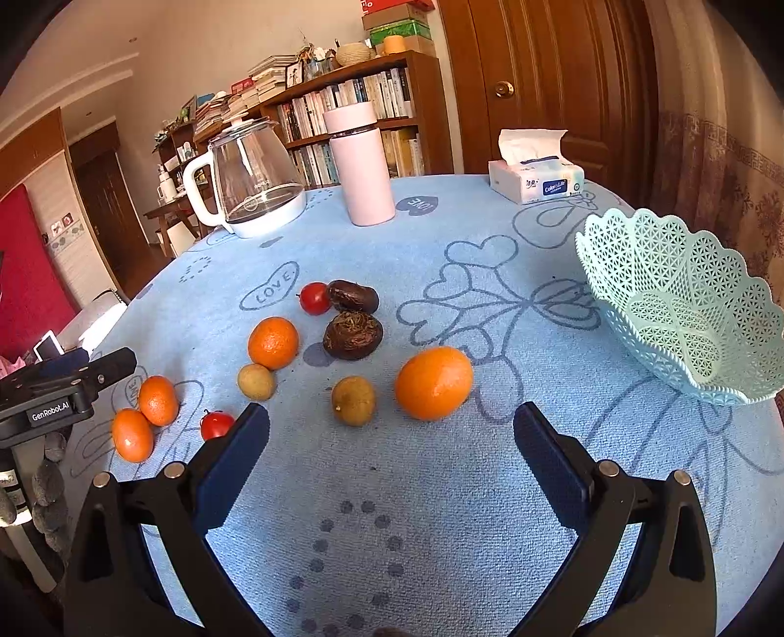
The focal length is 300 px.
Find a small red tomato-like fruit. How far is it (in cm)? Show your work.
Position in the image: (314, 299)
Edge pixels: (311, 282), (317, 315)
Apparent span = sqrt((317 - 311)^2 + (315 - 282)^2) = 34 px
Real span: about 2.8 cm
Depth = focal length * real span / apparent span = 300 * 2.8 / 34 = 24.7 cm
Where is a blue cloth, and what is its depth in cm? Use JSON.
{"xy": [423, 529], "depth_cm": 11.8}
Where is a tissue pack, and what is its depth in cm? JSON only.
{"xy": [532, 171], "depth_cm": 34.3}
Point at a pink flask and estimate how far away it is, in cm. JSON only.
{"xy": [357, 147], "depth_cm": 31.9}
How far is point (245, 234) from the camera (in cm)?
44.6
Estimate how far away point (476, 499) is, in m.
0.12
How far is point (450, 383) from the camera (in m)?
0.15
